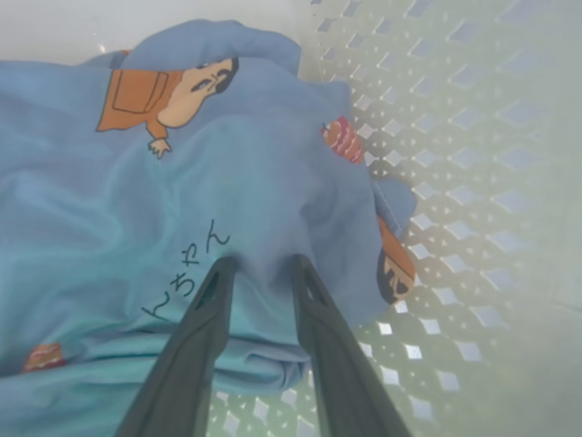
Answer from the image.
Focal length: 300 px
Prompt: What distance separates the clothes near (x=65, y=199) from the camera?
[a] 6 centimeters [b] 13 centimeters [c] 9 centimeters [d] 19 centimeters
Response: c

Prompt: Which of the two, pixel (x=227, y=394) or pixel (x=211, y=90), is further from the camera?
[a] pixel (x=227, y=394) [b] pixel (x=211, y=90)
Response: a

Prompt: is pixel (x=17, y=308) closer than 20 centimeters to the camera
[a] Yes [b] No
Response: a

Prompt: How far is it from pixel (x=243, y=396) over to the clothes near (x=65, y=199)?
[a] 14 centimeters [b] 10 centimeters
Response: b

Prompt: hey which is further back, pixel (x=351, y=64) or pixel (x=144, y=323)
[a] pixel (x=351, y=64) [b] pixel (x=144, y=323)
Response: a

